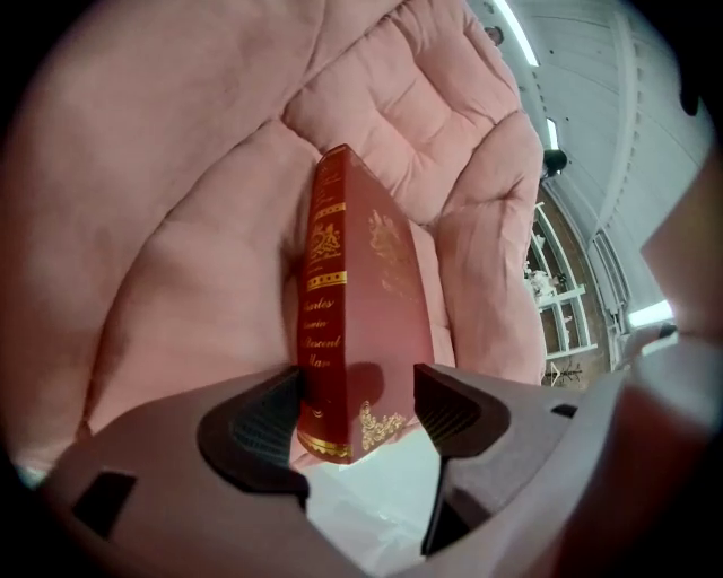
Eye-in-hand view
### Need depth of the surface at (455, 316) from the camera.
~0.269 m

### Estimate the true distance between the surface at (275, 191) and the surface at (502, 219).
~0.389 m

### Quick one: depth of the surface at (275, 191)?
~0.134 m

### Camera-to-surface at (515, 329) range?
~0.207 m

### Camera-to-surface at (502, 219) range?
~0.270 m

